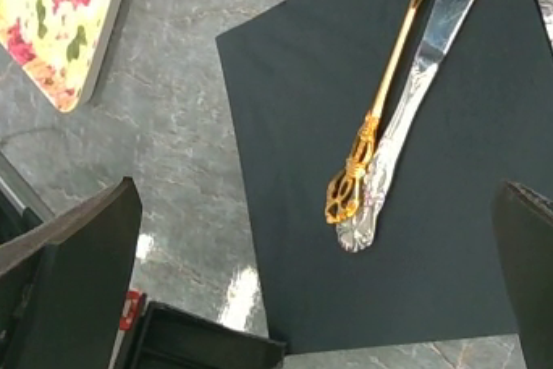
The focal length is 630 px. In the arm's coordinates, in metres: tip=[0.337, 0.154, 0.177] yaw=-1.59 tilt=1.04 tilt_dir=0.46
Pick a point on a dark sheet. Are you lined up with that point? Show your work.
Dark sheet: pixel (303, 65)
Going straight down, the gripper lands at: (549, 160)
Offset right in the image ≈ -0.141 m
Offset up in the image ≈ 0.049 m
Image right, in the arm's axes = (cos(yaw), sin(yaw)) = (cos(-1.59), sin(-1.59)) = (-0.019, -1.000)
Image up, in the arm's axes = (-sin(yaw), cos(yaw)) = (1.000, -0.019)
Move = offset right × image right + offset up × image up = -0.141 × (-0.019, -1.000) + 0.049 × (1.000, -0.019) = (0.052, 0.140) m
Goal = tip + move = (0.337, 0.154) + (0.052, 0.140) = (0.389, 0.294) m
Distance to move = √(0.052² + 0.140²) = 0.149 m
Lined up (within 0.02 m)? 0.149 ≥ 0.02, so no
